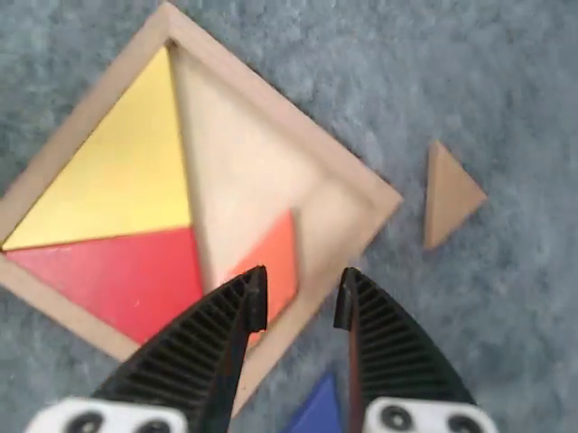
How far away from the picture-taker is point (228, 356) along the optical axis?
3.79 inches

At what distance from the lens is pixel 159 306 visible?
0.527ft

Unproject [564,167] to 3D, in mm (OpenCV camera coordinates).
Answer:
(131, -21, 193)

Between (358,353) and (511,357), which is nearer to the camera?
(358,353)

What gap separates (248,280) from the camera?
0.121m

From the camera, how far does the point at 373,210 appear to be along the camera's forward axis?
6.83 inches

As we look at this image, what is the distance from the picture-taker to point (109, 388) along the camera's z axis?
0.261ft

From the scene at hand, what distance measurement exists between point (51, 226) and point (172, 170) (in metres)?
0.050

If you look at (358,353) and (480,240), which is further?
(480,240)

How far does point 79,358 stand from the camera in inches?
6.58

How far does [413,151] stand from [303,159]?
0.165 feet

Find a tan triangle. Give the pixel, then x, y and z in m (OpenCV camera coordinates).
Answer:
(449, 193), at (0.071, -0.008, 0.177)

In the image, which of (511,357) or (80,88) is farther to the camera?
(511,357)

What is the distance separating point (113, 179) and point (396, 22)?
134 millimetres

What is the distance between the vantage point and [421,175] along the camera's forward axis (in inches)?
7.19

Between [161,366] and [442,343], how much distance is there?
0.147 m

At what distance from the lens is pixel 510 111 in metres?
0.187

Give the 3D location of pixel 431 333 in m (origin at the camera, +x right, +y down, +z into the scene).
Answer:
(0.068, 0.056, 0.190)
